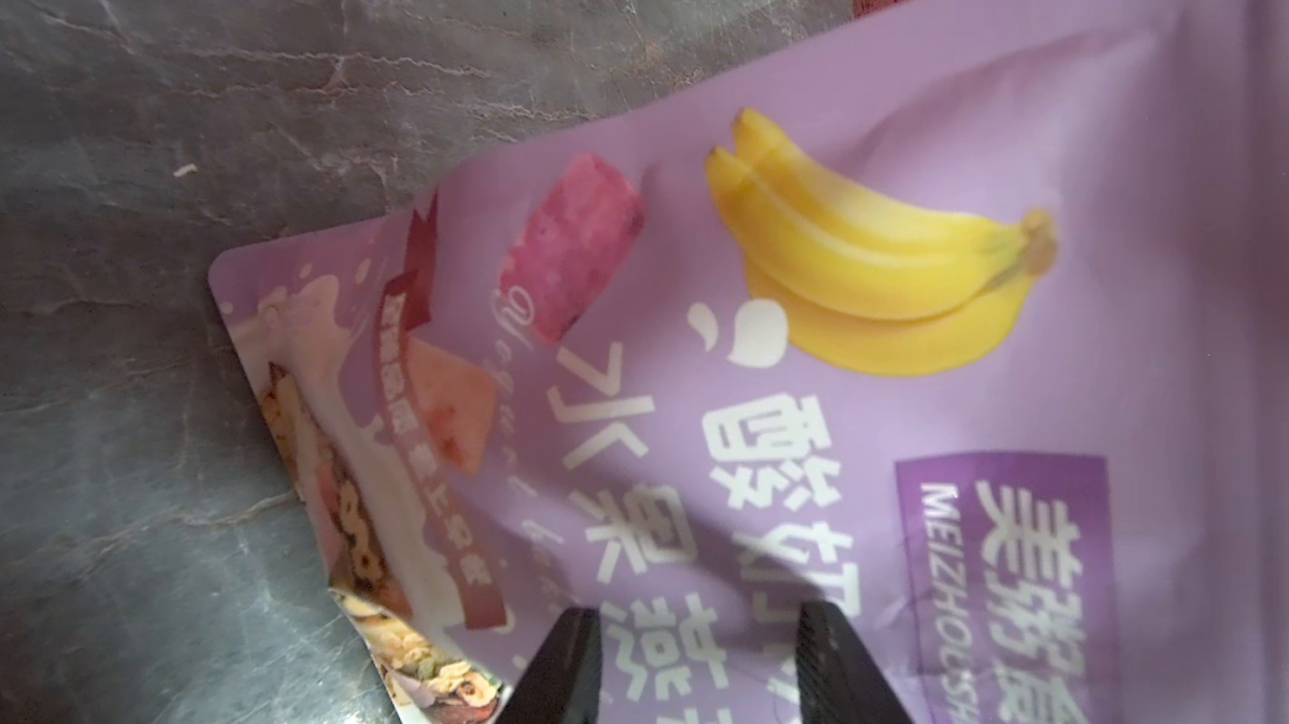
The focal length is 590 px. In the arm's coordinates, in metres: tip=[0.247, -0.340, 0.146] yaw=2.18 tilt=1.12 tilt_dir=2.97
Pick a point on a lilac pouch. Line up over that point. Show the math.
Lilac pouch: pixel (1032, 343)
Going straight down, the gripper lands at: (699, 633)
Error right in the image ≈ -0.010 m, ignoring height (the point only appears right of the landing spot because of the viewpoint)
Error up in the image ≈ 0.038 m
Image right, in the arm's axes = (cos(yaw), sin(yaw)) = (cos(2.18), sin(2.18)) = (-0.572, 0.820)
Image up, in the arm's axes = (-sin(yaw), cos(yaw)) = (-0.820, -0.572)
Move = error right * image right + error up * image up = -0.010 * (-0.572, 0.820) + 0.038 * (-0.820, -0.572) = (-0.025, -0.030) m
Target = tip + move = (0.247, -0.340) + (-0.025, -0.030) = (0.222, -0.370) m
Length of the move = sqrt((-0.025)^2 + (-0.030)^2) = 0.039 m
Lined up to begin with (within 0.02 m)? 0.039 >= 0.02, so no
